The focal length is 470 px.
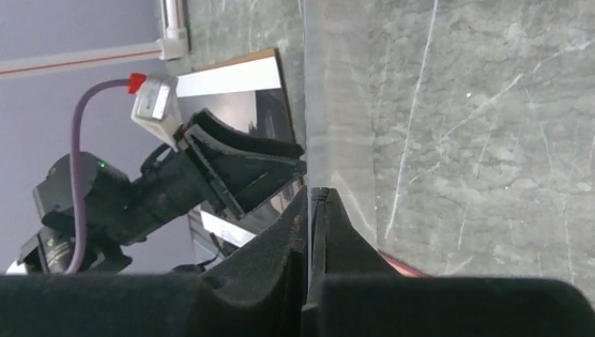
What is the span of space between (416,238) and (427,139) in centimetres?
9.9

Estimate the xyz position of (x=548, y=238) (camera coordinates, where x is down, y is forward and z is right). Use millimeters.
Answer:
(48, 310, 173)

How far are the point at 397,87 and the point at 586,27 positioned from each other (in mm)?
166

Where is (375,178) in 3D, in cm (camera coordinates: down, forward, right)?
(0.9, 45.5, 7.7)

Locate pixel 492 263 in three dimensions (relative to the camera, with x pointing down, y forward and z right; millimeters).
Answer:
(75, 359, 154)

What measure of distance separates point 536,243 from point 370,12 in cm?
23.1

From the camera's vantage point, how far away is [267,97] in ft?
1.950

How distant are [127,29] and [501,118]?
77.7 cm

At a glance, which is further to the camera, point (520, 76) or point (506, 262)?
point (506, 262)

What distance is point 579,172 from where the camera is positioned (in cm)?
27.8

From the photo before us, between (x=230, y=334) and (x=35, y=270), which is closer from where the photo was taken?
(x=230, y=334)

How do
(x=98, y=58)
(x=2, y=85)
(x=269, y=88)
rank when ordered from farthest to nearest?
(x=2, y=85), (x=98, y=58), (x=269, y=88)

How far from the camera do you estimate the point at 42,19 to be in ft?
2.698

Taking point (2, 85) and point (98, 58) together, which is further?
point (2, 85)

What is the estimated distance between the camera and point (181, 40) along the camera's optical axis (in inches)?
30.27

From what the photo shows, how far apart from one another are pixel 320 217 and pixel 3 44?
2.872 feet

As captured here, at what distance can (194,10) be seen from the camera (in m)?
0.729

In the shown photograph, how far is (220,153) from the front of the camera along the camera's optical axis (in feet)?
1.465

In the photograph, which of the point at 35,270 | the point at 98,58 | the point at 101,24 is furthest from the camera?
the point at 101,24

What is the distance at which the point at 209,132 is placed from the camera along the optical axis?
19.60 inches

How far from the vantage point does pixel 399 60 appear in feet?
1.262

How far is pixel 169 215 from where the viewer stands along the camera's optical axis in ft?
1.521

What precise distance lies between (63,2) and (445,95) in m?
0.754
